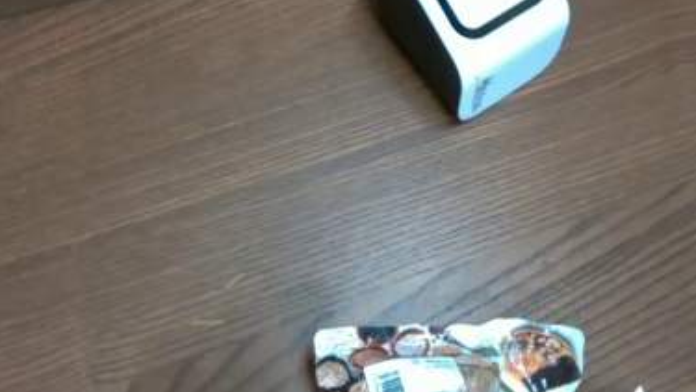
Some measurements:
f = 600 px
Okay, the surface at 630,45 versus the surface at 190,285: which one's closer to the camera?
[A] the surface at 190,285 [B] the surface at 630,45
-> [A]
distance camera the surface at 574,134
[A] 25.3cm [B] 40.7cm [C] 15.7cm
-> [B]
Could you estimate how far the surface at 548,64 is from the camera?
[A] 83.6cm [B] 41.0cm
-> [B]
